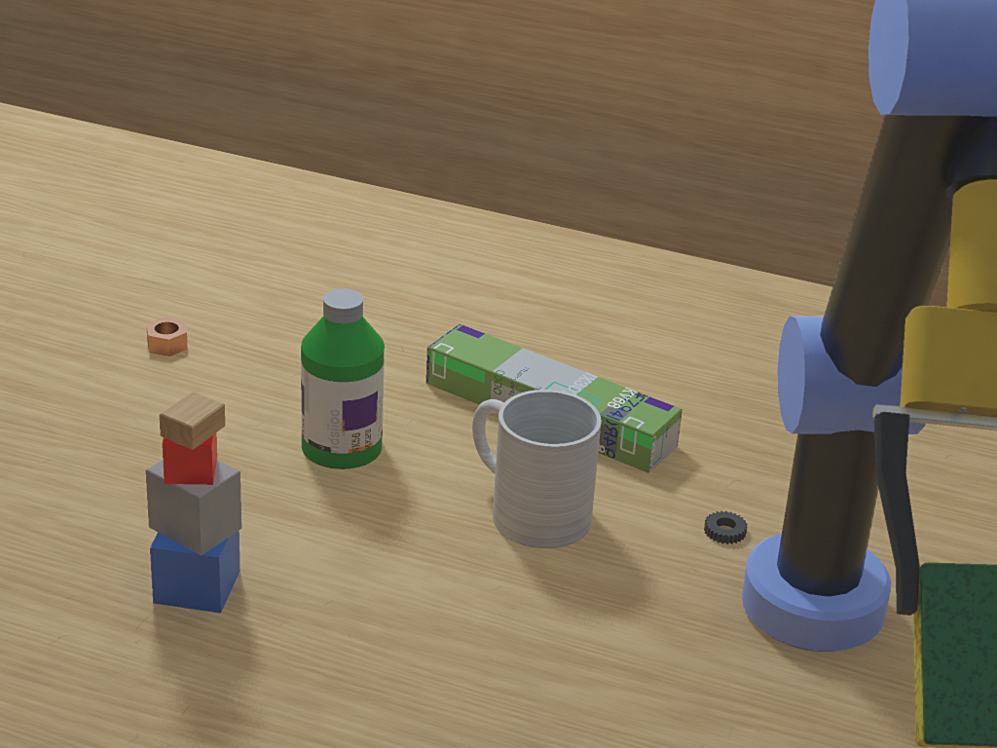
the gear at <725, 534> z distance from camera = 1.4 m
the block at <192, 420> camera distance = 1.3 m
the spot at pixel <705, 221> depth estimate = 2.0 m
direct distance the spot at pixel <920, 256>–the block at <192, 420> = 0.5 m
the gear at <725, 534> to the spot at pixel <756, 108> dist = 0.6 m
